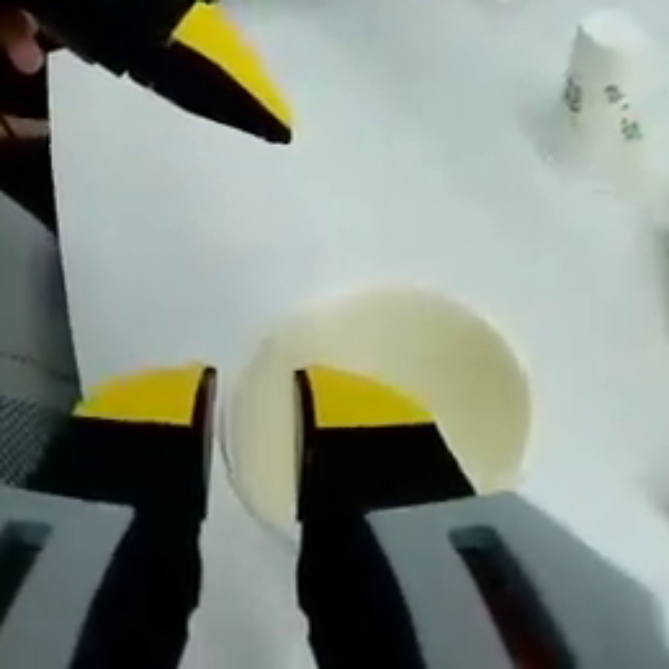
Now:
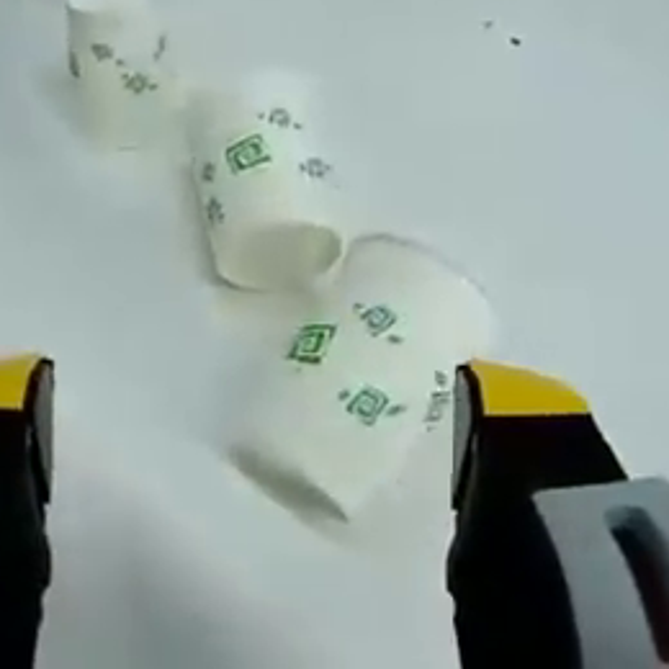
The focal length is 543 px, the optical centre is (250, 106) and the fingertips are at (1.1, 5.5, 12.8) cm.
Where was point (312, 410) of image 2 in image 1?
out of view
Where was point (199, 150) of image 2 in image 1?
out of view
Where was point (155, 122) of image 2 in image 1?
[632, 171]
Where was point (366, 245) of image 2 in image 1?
out of view
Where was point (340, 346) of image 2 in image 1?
out of view
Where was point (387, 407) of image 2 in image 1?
out of view
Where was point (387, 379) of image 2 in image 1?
out of view
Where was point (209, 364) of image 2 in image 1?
[665, 422]
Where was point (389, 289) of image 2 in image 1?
out of view
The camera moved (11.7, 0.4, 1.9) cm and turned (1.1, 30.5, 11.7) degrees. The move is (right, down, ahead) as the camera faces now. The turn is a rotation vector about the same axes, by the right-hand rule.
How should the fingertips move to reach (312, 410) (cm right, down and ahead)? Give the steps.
In image 1: out of view, so can't triangulate
Depth ≈ 14.0 cm
Right of the camera ≈ 1.8 cm
Down from the camera ≈ 8.9 cm
From the fingertips = (right, down, depth) − fingertips = (1.8, 8.9, 14.0) − (1.1, 5.5, 12.8) = (0.7, 3.4, 1.2) cm
Between the fingers? no
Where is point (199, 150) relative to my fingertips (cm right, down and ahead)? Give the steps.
In image 1: out of view, so can't triangulate
Depth ≈ 25.0 cm
Right of the camera = (x − centre x) × depth / focal length = (199 − 250) × 25.0 / 543 = -2.3 cm
Down from the camera = (y − centre y) × depth / focal length = (150 − 106) × 25.0 / 543 = 2.0 cm
From the fingertips = (right, down, depth) − fingertips = (-2.3, 2.0, 25.0) − (1.1, 5.5, 12.8) = (-3.4, -3.5, 12.2) cm
Between the fingers? no
